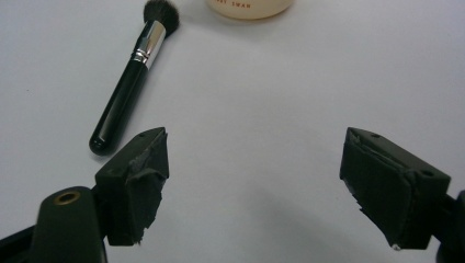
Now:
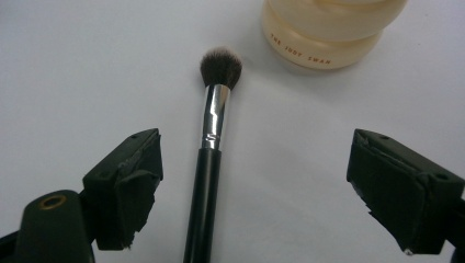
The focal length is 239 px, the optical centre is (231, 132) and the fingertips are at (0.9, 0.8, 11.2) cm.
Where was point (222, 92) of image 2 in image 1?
[157, 27]
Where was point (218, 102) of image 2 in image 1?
[153, 32]
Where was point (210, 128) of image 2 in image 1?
[141, 47]
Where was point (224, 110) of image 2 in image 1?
[157, 42]
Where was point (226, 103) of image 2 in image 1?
[160, 38]
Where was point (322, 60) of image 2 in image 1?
[243, 4]
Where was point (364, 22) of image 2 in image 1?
out of view
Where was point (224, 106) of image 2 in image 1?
[158, 39]
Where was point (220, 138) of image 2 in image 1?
[149, 57]
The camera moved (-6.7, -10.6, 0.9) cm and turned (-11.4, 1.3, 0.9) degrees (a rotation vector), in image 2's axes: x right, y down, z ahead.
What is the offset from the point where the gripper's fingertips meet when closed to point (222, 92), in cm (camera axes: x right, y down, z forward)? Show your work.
Match in image 1: (157, 27)
Lens distortion: small
With the camera's turn undone = (157, 27) rotated by (11.4, -1.3, -0.9) degrees = (139, -36)
Disparity in y = -36 - 92 = -128 px
Pixels from centre = -36 - 132 = -168 px
Depth = (focal length * move down - pixels from centre * move ahead) / disparity = (239 * (-10.6) - (-168) * 0.9) / (-128) = (-2533.4 - (-151.2)) / (-128) = -2382.2 / (-128) = 18.6 cm
Right of the camera = (x - centre x) * depth / focal length = (222 - 231) * 18.6 / 239 = -0.7 cm
Down from the camera = (y - centre y) * depth / focal length = (92 - 132) * 18.6 / 239 = -3.1 cm
From the fingertips = (right, down, depth) - fingertips = (-0.7, -3.1, 18.6) - (0.9, 0.8, 11.2) = (-1.6, -3.9, 7.4) cm
If I closed now, would that point be between the fingertips? no
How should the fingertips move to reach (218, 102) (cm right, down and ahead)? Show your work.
Match in image 1: (153, 32)
Lens distortion: small
With the camera's turn undone = (153, 32) rotated by (11.4, -1.3, -0.9) degrees = (135, -30)
Disparity in y = -30 - 102 = -132 px
Pixels from centre = -30 - 132 = -162 px
Depth = (focal length * move down - pixels from centre * move ahead) / disparity = (239 * (-10.6) - (-162) * 0.9) / (-132) = (-2533.4 - (-145.8)) / (-132) = -2387.6 / (-132) = 18.1 cm
Right of the camera = (x - centre x) * depth / focal length = (218 - 231) * 18.1 / 239 = -1.0 cm
Down from the camera = (y - centre y) * depth / focal length = (102 - 132) * 18.1 / 239 = -2.3 cm
From the fingertips = (right, down, depth) - fingertips = (-1.0, -2.3, 18.1) - (0.9, 0.8, 11.2) = (-1.9, -3.1, 6.9) cm
If I closed now, would that point be between the fingertips? no
